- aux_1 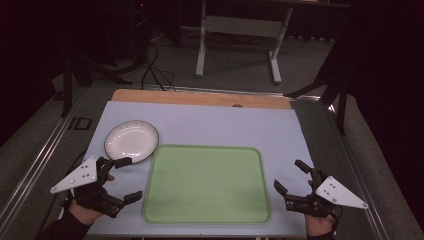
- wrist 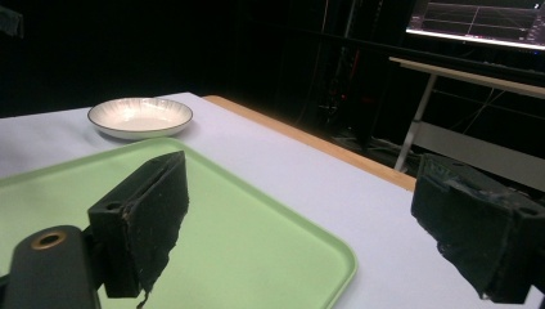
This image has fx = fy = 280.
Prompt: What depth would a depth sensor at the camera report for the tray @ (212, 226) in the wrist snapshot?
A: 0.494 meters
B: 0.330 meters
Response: B: 0.330 meters

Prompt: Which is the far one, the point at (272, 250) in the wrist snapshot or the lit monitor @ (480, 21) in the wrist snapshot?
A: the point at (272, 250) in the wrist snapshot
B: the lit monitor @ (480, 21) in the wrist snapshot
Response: B: the lit monitor @ (480, 21) in the wrist snapshot

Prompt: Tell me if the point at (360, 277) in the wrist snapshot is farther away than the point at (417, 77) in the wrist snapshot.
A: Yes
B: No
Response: B: No

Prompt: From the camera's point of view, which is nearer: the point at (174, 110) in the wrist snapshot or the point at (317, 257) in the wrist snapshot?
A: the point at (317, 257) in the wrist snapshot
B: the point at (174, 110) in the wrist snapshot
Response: A: the point at (317, 257) in the wrist snapshot

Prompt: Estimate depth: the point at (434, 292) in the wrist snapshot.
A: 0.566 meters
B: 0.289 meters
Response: B: 0.289 meters

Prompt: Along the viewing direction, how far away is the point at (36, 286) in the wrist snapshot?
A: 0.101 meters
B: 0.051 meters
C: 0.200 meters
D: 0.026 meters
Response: B: 0.051 meters

